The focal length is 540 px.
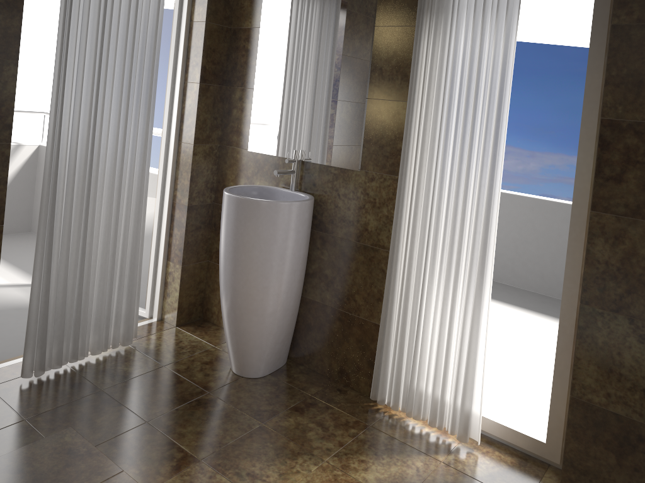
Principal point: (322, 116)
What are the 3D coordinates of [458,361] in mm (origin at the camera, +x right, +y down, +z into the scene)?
(576, 1040, 2308)

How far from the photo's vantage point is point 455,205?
235 centimetres

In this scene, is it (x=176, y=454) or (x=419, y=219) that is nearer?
(x=176, y=454)

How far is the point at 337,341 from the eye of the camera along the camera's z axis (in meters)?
2.73

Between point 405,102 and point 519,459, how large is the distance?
5.16 ft

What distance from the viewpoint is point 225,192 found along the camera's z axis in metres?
2.65

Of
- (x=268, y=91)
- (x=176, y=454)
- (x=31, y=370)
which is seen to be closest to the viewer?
(x=176, y=454)

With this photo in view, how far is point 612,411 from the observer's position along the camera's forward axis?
200 centimetres

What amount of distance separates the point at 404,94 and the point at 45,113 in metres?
3.71

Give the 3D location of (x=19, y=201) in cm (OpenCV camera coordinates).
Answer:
(-267, 75, 480)

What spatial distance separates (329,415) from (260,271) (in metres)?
0.70

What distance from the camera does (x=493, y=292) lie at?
4.51 meters

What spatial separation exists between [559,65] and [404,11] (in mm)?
15357

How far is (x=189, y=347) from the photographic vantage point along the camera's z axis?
293cm

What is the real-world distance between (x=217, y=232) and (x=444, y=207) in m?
1.49

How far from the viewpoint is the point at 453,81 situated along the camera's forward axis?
239 centimetres

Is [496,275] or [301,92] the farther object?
[496,275]

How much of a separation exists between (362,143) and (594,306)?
120cm

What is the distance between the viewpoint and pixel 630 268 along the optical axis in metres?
1.98

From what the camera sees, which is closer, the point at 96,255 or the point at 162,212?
the point at 96,255

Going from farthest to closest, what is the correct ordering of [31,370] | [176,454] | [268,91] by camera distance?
[268,91]
[31,370]
[176,454]

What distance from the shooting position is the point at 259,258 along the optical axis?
2.54 metres

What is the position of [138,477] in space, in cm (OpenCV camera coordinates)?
(-65, 127, 191)
